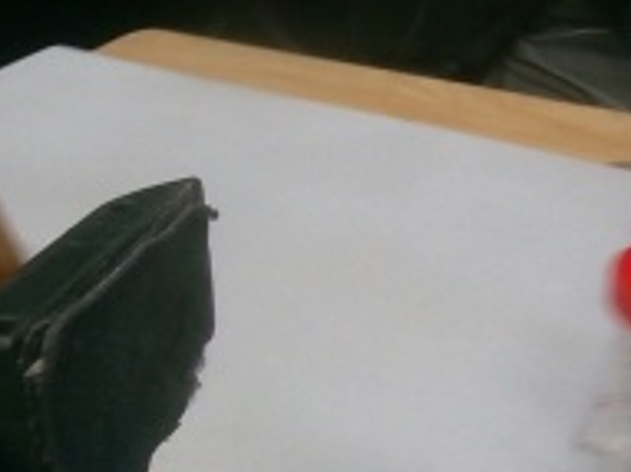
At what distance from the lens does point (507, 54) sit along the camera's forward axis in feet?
6.30

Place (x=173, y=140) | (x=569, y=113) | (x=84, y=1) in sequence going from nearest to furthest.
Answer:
(x=569, y=113) < (x=173, y=140) < (x=84, y=1)

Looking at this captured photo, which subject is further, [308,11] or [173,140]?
[308,11]

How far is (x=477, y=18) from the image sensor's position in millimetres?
1759

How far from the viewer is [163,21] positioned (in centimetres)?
167.8

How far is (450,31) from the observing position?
1.64 metres

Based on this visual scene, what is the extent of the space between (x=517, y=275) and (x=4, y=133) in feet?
1.36

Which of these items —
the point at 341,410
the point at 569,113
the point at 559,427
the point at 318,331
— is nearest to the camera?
the point at 559,427

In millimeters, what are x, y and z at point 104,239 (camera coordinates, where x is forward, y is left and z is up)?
(79, 21, 0)

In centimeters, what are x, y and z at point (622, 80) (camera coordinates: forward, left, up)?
(170.3, -77.8, 39.3)

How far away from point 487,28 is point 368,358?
5.467ft

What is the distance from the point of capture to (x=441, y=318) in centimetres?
33.7

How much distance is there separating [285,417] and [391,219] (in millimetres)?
136

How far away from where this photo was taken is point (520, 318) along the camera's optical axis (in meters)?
0.33

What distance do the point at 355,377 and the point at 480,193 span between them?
0.14 meters

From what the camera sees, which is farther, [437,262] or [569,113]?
[569,113]

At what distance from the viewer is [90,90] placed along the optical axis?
2.042 ft

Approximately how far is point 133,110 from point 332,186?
0.694 ft

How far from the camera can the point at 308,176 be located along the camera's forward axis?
45.6cm

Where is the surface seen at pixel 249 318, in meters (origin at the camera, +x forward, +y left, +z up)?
(0.366, 0.030, -0.040)

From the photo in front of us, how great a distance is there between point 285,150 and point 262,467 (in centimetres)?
24.2

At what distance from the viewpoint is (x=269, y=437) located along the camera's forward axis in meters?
0.31

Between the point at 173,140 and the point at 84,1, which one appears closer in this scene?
the point at 173,140
